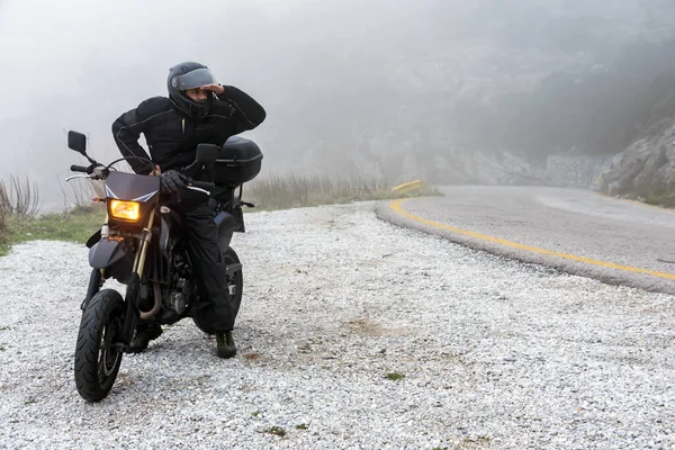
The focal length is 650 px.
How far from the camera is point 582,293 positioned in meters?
5.43

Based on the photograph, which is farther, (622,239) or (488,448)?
(622,239)

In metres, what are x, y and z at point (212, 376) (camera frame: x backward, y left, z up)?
(-3.56, 0.69, -0.83)

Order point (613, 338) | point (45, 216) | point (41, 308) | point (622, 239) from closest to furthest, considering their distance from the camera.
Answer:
point (613, 338), point (41, 308), point (622, 239), point (45, 216)

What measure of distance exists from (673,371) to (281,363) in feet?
7.04

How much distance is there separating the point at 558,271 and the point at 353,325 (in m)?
2.59

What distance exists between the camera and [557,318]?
4.67 metres

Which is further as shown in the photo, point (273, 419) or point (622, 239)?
point (622, 239)

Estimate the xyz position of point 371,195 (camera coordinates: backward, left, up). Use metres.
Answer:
(-18.16, -0.96, 0.83)

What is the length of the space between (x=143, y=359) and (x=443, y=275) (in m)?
3.34

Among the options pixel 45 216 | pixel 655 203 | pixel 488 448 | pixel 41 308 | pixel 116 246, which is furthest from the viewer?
pixel 655 203

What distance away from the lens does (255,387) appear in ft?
11.0

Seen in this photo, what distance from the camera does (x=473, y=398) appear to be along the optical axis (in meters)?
3.17

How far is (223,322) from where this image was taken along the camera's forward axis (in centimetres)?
398

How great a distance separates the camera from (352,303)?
538 cm

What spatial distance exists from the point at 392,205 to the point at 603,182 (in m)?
18.7

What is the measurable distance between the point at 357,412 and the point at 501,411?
2.19 feet

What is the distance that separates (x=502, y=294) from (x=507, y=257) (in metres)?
1.64

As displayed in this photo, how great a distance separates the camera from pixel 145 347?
4.00m

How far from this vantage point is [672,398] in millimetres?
3086

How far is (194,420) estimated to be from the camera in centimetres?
294

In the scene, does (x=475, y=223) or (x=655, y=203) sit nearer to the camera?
(x=475, y=223)

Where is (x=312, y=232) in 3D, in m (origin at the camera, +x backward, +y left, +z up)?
(-9.66, 0.38, -0.11)
